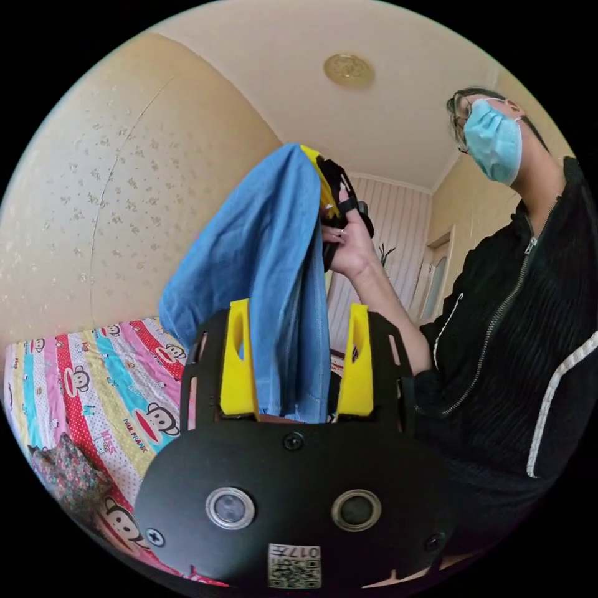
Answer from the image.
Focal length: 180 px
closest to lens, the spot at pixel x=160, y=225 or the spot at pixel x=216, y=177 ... spot at pixel x=160, y=225
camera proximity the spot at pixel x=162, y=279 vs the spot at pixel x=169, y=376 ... spot at pixel x=169, y=376
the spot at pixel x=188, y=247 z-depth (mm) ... 1350
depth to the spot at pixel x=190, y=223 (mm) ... 1288
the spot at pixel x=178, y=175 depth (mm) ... 990
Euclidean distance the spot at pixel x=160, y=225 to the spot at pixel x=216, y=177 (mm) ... 754
